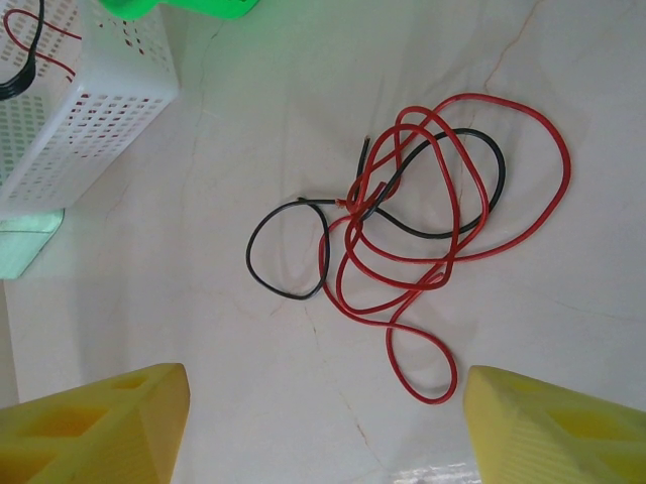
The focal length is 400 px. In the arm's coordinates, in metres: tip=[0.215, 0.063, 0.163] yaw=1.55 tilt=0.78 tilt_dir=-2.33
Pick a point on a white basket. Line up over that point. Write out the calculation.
White basket: pixel (64, 130)
Where the gripper would land: (490, 308)
Gap right in the picture ≈ -0.314 m
Gap up in the picture ≈ 0.132 m
Picture right, in the arm's axes = (cos(yaw), sin(yaw)) = (cos(1.55), sin(1.55)) = (0.021, 1.000)
Picture up, in the arm's axes = (-sin(yaw), cos(yaw)) = (-1.000, 0.021)
Move = gap right × picture right + gap up × picture up = -0.314 × (0.021, 1.000) + 0.132 × (-1.000, 0.021) = (-0.139, -0.311) m
New position = tip + move = (0.215, 0.063) + (-0.139, -0.311) = (0.076, -0.248) m
Distance to move = √((-0.139)² + (-0.311)²) = 0.341 m
Lined up before moving (within 0.02 m)? 0.341 ≥ 0.02, so no
